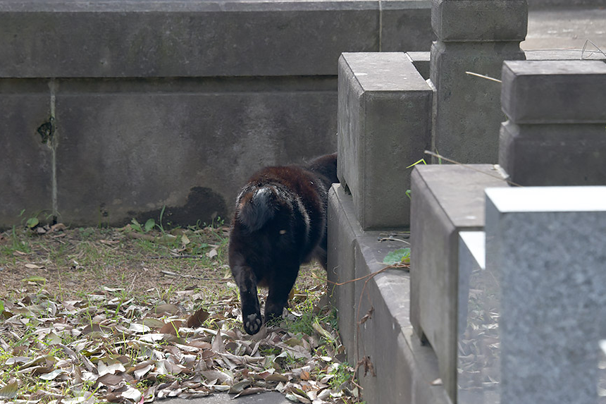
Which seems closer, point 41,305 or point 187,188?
point 41,305

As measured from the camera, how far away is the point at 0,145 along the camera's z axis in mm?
12705

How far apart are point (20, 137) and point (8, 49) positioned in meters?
0.79

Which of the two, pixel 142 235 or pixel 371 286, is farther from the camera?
pixel 142 235

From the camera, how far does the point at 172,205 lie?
520 inches

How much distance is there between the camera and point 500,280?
12.4 ft

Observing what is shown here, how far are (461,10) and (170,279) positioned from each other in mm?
4460

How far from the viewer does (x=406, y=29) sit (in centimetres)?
1276

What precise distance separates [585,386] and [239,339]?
18.3ft

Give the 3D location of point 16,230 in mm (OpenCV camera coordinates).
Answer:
(-2277, 224, 12901)

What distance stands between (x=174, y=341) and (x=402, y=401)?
372 centimetres

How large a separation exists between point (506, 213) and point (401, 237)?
12.9 feet

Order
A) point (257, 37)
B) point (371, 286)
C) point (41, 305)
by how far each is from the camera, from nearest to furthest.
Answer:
point (371, 286)
point (41, 305)
point (257, 37)

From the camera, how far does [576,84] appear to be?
4546 millimetres

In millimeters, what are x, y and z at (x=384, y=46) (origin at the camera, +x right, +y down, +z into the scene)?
(641, -1226, 12772)

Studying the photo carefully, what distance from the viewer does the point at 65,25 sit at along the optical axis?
1231cm

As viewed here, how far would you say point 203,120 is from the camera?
12.9 meters

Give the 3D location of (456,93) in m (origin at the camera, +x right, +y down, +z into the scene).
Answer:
(0.73, -0.52, 7.75)

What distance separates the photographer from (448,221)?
4.32 m

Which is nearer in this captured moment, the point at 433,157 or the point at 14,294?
the point at 433,157

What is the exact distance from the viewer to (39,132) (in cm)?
1277

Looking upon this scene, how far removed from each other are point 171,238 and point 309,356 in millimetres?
4265

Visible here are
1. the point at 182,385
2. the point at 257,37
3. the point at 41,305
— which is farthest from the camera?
the point at 257,37
